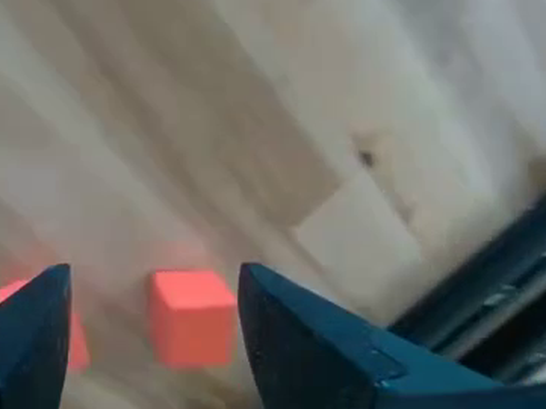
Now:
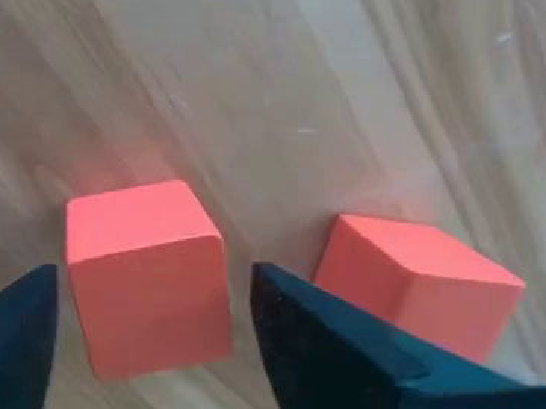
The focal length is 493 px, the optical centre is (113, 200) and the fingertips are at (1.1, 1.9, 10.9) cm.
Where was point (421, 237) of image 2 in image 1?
[201, 280]
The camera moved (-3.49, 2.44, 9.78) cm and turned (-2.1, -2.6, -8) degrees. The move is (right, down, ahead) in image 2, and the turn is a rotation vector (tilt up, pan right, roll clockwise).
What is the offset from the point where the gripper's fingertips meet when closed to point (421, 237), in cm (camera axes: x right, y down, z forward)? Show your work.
Same point in image 1: (201, 280)
Lens distortion: small
Corrected for the turn = (201, 280) rotated by (2.1, 2.6, 8) degrees = (213, 275)
Shift in x = 213 - 421 = -208 px
Pixels from centre = 213 - 113 = 100 px
Depth = (focal length * move right - pixels from centre * move ahead) / shift = (493 * (-3.49) - 100 * 9.78) / (-208) = (-1720.57 - 978) / (-208) = -2698.57 / (-208) = 13.0 cm
Right of the camera = (x - centre x) * depth / focal length = (421 - 113) * 13.0 / 493 = 8.1 cm
Down from the camera = (y - centre y) * depth / focal length = (237 - 200) * 13.0 / 493 = 1.0 cm
Offset = (right, down, depth) - fingertips = (8.1, 1.0, 13.0) - (1.1, 1.9, 10.9) = (7.0, -0.9, 2.1) cm
If I closed now, would that point be between the fingertips? no
